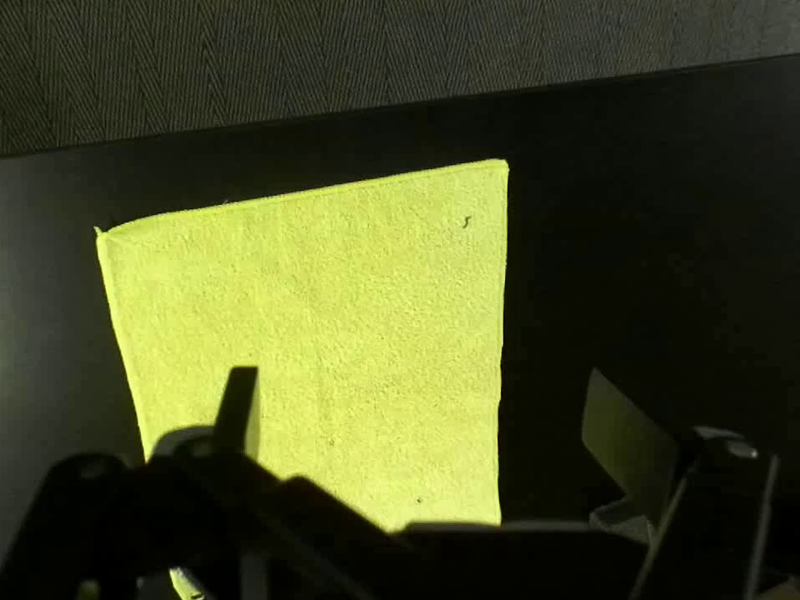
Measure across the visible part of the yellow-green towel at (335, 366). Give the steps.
Real size ≈ 31.5 cm
Edge pixels: (134, 401), (501, 339)
Size in pixels = √((501 - 134)² + (401 - 339)²) = 372 px
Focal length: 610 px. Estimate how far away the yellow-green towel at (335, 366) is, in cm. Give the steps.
Distance = focal length × real size / size in pixels = 610 × 31.5 / 372 = 51.7 cm
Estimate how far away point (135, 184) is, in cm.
44.3
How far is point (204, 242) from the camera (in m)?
0.464
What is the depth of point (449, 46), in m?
1.119
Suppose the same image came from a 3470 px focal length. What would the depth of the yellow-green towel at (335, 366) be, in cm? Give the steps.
Distance = focal length × real size / size in pixels = 3470 × 31.5 / 372 = 293.8 cm
